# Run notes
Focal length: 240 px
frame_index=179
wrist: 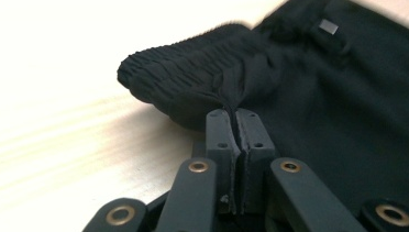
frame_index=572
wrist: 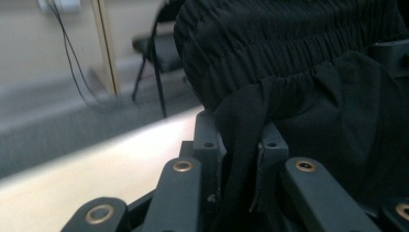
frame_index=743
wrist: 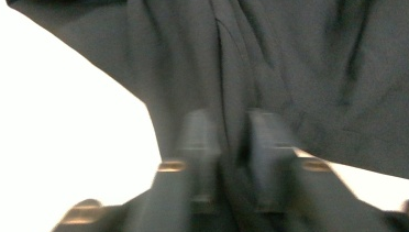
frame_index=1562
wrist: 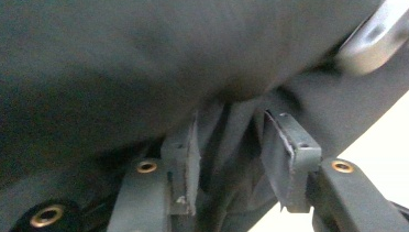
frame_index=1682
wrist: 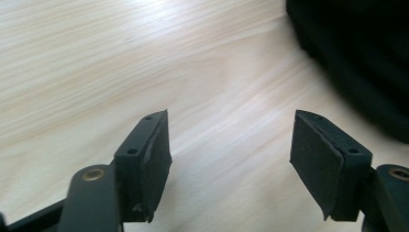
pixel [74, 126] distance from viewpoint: 13.8 cm
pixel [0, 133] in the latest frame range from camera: 13.3 cm
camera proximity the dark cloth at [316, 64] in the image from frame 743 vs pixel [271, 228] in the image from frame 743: pixel [271, 228] in the image from frame 743
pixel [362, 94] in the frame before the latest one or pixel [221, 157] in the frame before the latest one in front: pixel [221, 157] in the frame before the latest one
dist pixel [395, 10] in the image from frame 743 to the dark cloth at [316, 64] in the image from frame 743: 6.8 cm
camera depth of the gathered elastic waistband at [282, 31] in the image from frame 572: 12.5 cm
